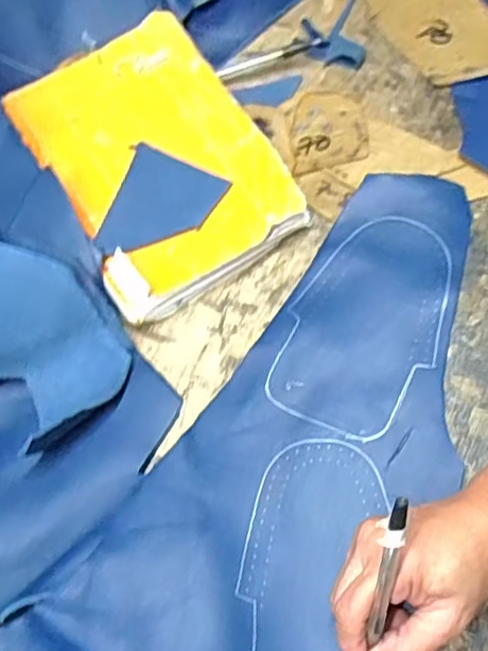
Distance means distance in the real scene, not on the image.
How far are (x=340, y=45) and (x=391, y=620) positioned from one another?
16.72 inches

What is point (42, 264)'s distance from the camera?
40.9cm

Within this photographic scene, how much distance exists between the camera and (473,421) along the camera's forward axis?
37.8cm

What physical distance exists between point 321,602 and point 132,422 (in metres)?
0.17

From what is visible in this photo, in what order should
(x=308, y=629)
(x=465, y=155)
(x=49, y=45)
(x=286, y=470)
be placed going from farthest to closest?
(x=49, y=45) → (x=465, y=155) → (x=286, y=470) → (x=308, y=629)

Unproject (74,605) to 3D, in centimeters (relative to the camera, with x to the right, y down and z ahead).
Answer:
(-9.2, 15.4, 33.0)

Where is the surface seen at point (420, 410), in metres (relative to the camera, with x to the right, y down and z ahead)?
(0.114, 0.055, 0.386)

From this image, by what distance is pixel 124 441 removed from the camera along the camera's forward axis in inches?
15.99

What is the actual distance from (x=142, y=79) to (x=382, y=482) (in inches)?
13.12

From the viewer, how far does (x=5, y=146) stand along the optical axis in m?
0.46

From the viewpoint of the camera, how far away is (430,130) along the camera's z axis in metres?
0.49

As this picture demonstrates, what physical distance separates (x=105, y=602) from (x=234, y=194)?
27.7 centimetres

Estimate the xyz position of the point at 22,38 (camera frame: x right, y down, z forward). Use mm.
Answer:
(-159, -204, 554)

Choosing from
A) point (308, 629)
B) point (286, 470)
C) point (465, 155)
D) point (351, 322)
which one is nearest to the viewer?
point (308, 629)

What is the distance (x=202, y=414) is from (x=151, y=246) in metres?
0.12

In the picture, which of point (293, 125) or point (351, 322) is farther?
point (293, 125)

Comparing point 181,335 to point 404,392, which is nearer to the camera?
point 404,392

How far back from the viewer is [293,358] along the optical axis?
41.5cm

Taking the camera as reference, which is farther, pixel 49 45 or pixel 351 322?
pixel 49 45

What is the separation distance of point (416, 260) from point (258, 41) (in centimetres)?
23.0

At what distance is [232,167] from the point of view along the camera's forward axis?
1.523 ft

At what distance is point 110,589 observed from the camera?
1.101 ft

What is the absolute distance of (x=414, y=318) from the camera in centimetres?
41.5
